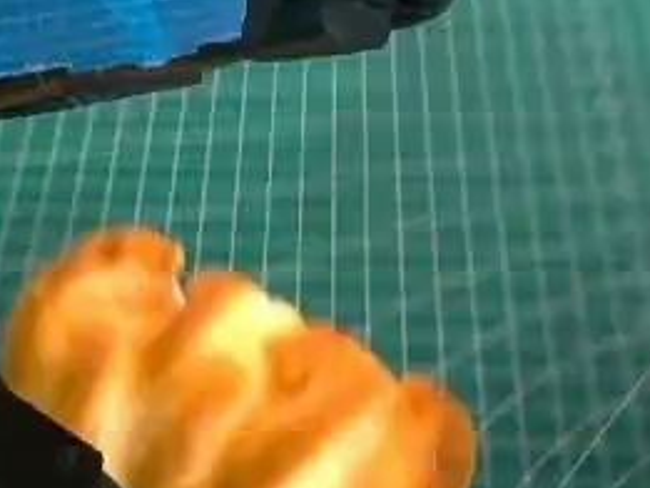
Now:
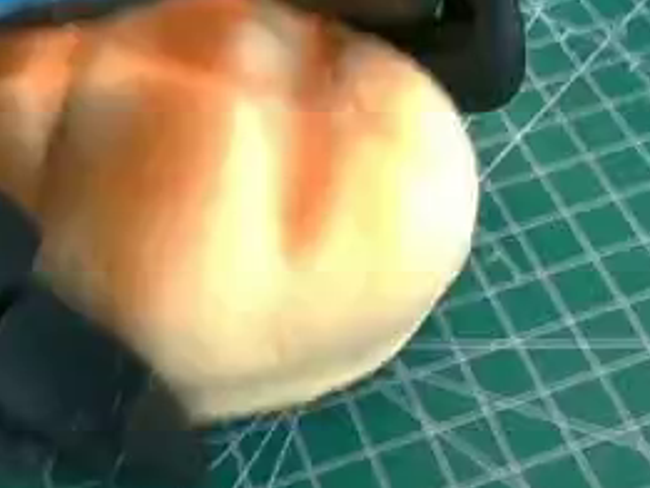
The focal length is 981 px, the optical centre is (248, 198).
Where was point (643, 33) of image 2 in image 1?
out of view
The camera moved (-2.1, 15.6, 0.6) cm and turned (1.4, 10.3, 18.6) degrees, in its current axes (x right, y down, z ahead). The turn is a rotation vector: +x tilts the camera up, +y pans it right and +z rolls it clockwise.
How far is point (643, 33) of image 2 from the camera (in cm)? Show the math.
In image 1: out of view, so can't triangulate
Depth by eye ≈ 19.1 cm
